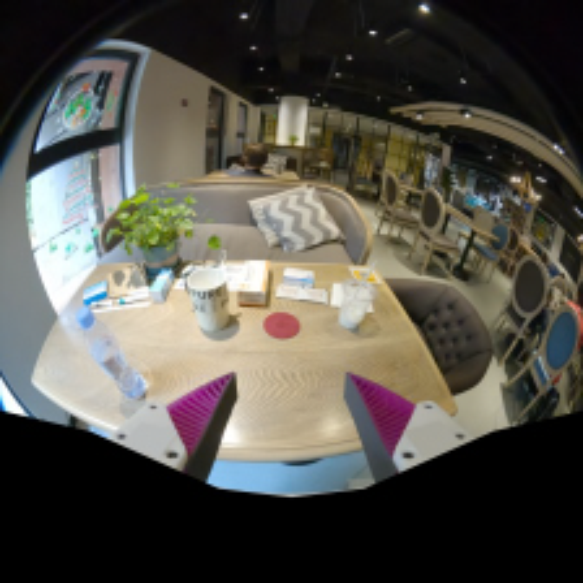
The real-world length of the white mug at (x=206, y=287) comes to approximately 5.4 inches.
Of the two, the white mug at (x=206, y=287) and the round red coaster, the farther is the round red coaster.
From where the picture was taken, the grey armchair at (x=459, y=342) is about 28.5 inches away.
